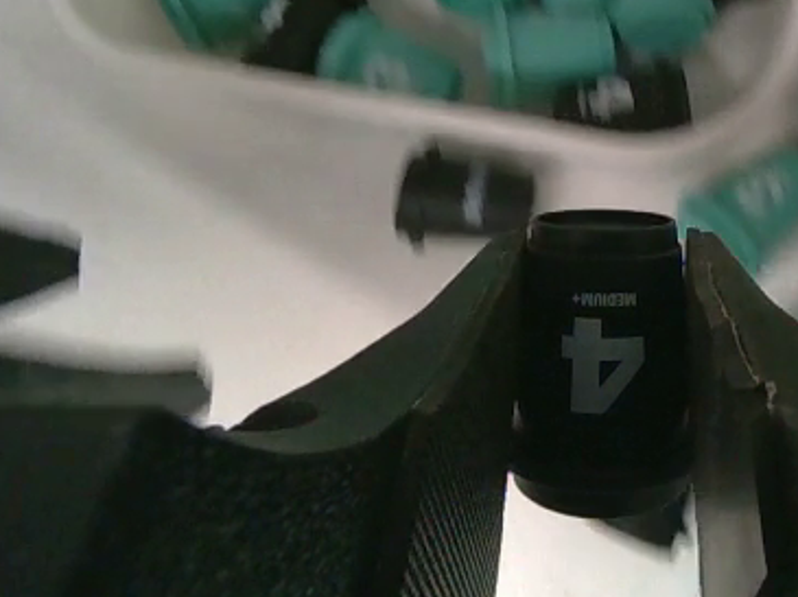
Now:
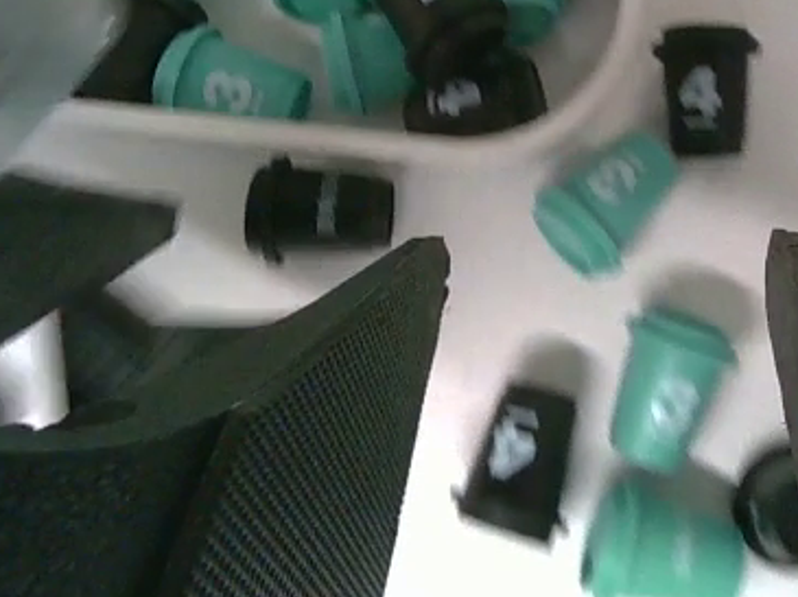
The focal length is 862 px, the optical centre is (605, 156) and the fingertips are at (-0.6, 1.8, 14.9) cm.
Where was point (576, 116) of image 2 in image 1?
[724, 127]
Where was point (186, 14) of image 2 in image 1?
out of view
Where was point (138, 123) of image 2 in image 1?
[301, 98]
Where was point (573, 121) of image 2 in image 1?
[721, 131]
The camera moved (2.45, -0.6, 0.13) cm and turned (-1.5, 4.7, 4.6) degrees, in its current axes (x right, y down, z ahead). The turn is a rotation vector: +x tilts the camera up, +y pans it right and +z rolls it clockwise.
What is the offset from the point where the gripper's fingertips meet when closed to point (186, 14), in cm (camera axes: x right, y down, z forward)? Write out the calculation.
Same point in image 1: out of view, so can't triangulate
Estimated depth ≈ 28.7 cm
Right of the camera ≈ -14.1 cm
Down from the camera ≈ -4.8 cm
From the fingertips = (right, down, depth) − fingertips = (-14.1, -4.8, 28.7) − (-0.6, 1.8, 14.9) = (-13.5, -6.6, 13.8) cm
Between the fingers? no
